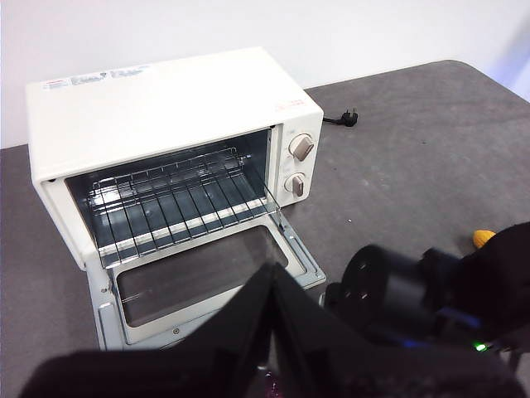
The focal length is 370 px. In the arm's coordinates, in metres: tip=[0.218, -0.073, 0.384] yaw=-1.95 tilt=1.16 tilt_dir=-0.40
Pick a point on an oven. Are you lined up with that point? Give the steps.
Oven: at (165, 99)
Going straight down, the gripper lands: below the picture
Offset right in the picture: about -0.137 m
Offset up in the picture: about 0.396 m
Picture right, in the arm's axes = (cos(yaw), sin(yaw)) = (cos(-1.95), sin(-1.95)) = (-0.370, -0.929)
Picture up, in the arm's axes = (-sin(yaw), cos(yaw)) = (0.929, -0.370)
Move = offset right * picture right + offset up * picture up = -0.137 * (-0.370, -0.929) + 0.396 * (0.929, -0.370) = (0.419, -0.019) m
Target = tip + move = (0.218, -0.073) + (0.419, -0.019) = (0.637, -0.092) m
Length of the move = sqrt(0.419^2 + (-0.019)^2) = 0.419 m
Lined up (within 0.02 m)? 0.419 >= 0.02, so no
